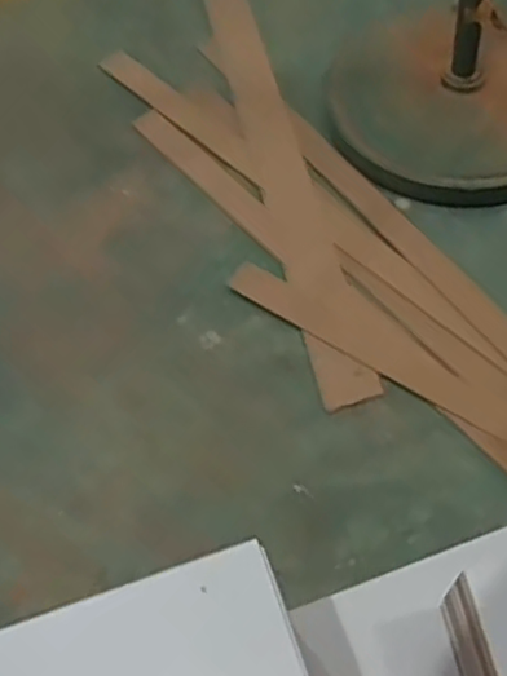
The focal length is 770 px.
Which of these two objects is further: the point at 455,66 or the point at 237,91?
the point at 237,91

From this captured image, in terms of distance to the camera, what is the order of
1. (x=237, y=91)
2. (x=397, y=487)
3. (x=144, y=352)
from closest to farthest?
(x=397, y=487) < (x=144, y=352) < (x=237, y=91)

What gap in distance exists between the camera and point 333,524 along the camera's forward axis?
85.6cm

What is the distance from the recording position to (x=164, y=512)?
0.85 meters

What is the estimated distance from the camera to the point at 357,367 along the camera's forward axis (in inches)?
37.18

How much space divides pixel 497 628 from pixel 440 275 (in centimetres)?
66.6

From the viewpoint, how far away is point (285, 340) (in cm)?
97.6

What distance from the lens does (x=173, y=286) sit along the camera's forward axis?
1021 millimetres

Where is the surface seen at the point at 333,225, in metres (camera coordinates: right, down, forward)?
(0.109, -0.154, 1.054)

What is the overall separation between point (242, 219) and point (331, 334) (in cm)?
22.8

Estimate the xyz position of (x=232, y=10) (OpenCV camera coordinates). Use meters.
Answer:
(-0.036, -0.559, 1.323)

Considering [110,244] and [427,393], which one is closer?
[427,393]

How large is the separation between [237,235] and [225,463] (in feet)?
1.10

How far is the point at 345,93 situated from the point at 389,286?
0.29 meters

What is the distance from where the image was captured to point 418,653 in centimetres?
47.1

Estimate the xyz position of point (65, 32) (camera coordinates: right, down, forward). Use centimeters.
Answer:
(-30.2, -49.3, 127.0)

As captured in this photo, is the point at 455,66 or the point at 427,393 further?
the point at 455,66

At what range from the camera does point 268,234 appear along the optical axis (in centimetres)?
106.7

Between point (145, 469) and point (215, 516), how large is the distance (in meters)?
0.10

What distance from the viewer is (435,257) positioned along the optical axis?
3.371ft

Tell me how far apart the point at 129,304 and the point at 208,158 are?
0.28 m

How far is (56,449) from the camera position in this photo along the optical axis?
93.5cm

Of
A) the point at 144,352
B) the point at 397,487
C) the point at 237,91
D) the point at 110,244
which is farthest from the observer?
the point at 237,91
